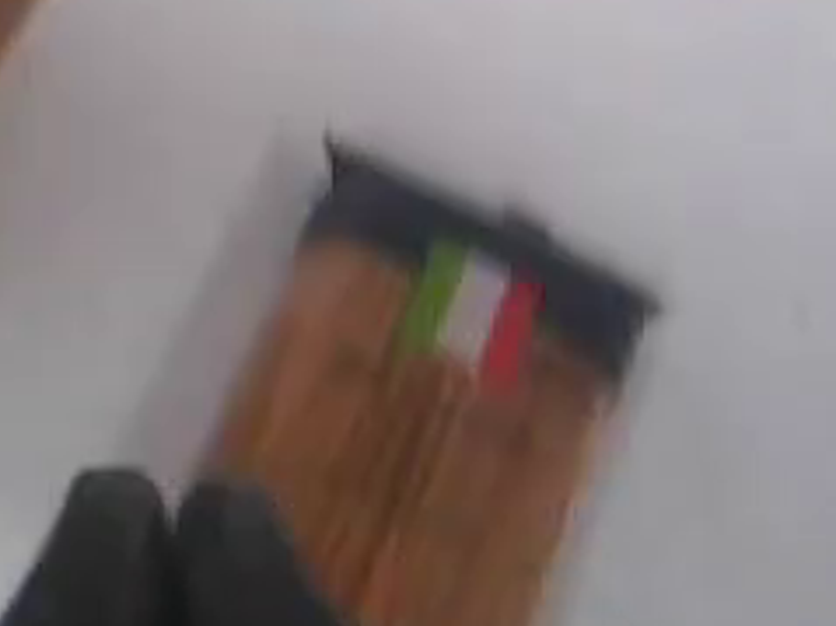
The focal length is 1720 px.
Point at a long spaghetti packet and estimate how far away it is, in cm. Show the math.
Location: (428, 393)
Endpoints: (234, 392), (567, 521)
Size in pixels = √((567 - 234)² + (521 - 392)²) = 357 px
Real size ≈ 8.2 cm
Distance from the camera = focal length · real size / size in pixels = 1720 · 8.2 / 357 = 39.5 cm
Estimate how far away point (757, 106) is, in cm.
50.3
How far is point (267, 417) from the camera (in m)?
0.388
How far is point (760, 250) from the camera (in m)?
0.476
